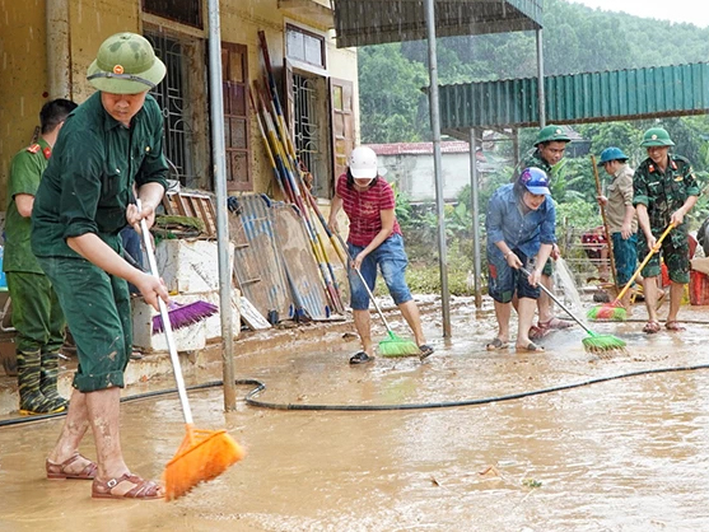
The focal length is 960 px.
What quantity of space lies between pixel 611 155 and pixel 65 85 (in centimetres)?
552

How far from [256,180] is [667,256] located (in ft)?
16.4

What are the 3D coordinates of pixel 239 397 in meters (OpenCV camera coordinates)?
(-0.73, 0.84, 6.14)

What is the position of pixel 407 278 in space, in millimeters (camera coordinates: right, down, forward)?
(1138, 257, 20362)

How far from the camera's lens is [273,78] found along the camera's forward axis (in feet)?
38.1

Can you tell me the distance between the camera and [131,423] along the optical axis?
5397mm

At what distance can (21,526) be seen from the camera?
3350 mm

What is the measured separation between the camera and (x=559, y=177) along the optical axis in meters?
28.9

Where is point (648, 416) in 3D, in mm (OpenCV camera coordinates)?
(1476, 757, 4762)

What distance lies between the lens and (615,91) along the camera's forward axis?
559 inches

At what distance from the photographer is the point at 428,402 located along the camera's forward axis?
17.7ft

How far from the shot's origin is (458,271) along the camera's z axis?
22.7m

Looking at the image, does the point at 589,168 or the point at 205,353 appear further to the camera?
the point at 589,168

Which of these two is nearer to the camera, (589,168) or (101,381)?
(101,381)

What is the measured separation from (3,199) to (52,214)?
5.47 m

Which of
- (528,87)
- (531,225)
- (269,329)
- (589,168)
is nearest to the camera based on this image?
(531,225)

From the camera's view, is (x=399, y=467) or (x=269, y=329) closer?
(x=399, y=467)

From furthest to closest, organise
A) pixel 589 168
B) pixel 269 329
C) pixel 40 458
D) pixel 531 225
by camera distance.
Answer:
1. pixel 589 168
2. pixel 269 329
3. pixel 531 225
4. pixel 40 458

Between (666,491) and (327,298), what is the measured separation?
7.89 metres

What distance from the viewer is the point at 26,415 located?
18.7 ft

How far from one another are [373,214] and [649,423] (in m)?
3.23

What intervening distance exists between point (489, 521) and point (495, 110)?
470 inches

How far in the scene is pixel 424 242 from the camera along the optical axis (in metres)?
32.7
